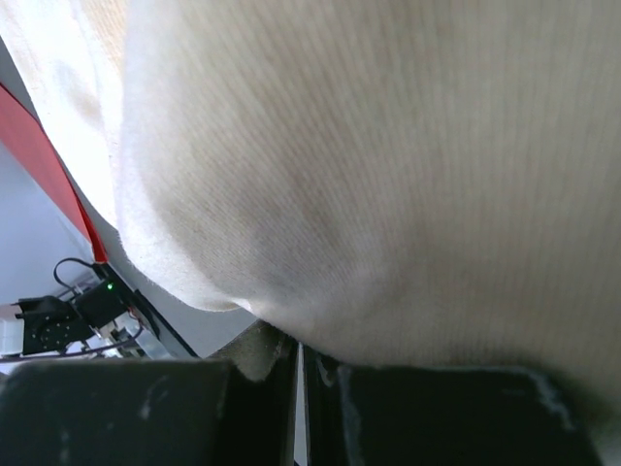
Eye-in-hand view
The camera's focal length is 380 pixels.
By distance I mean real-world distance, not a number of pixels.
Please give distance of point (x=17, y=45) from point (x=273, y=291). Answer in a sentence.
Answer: As the crow flies, point (x=17, y=45) to point (x=273, y=291) is 16.3 cm.
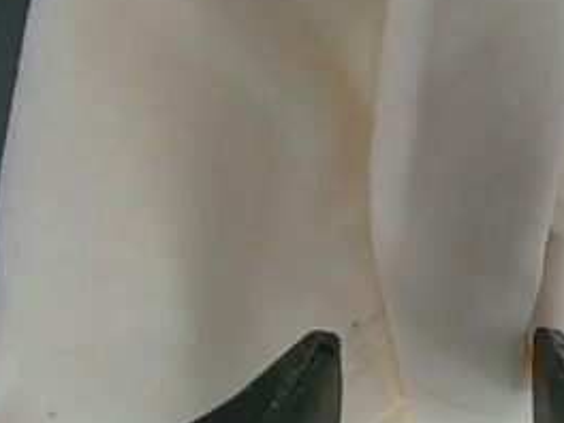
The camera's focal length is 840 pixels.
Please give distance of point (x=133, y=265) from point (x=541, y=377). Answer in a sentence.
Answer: As the crow flies, point (x=133, y=265) to point (x=541, y=377) is 7.6 cm.
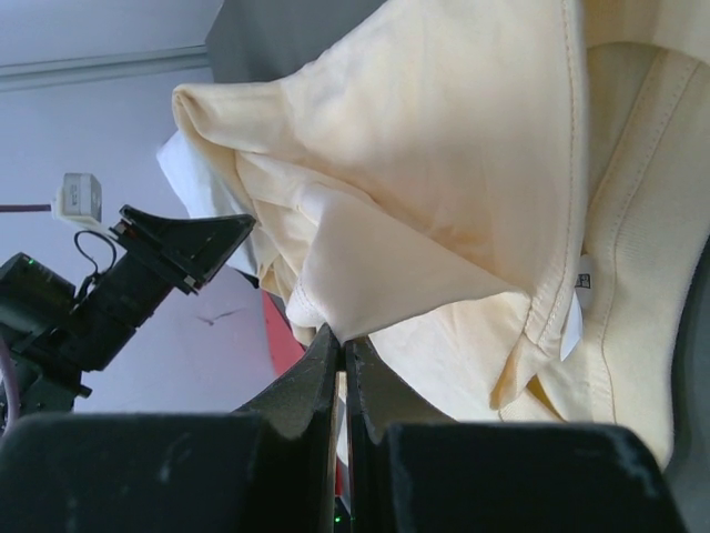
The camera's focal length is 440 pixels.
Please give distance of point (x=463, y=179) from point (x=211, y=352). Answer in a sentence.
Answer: As the crow flies, point (x=463, y=179) to point (x=211, y=352) is 79.1 cm.
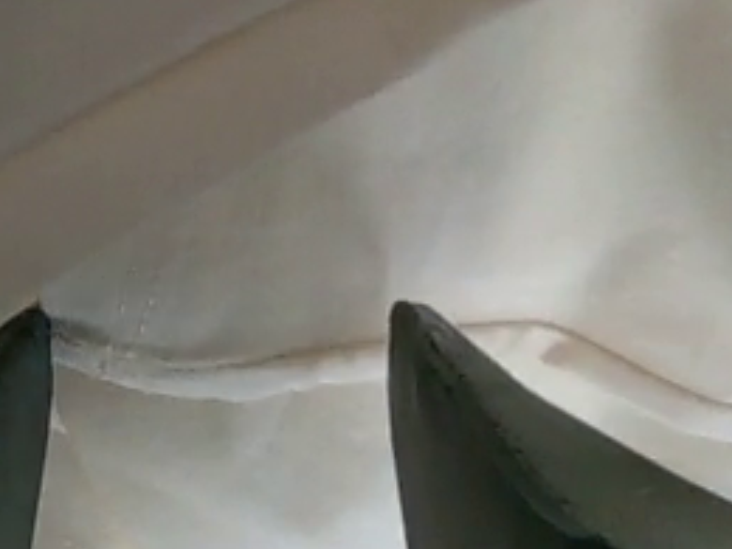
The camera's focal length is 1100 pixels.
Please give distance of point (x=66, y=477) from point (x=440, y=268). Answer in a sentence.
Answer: As the crow flies, point (x=66, y=477) to point (x=440, y=268) is 6.2 cm.
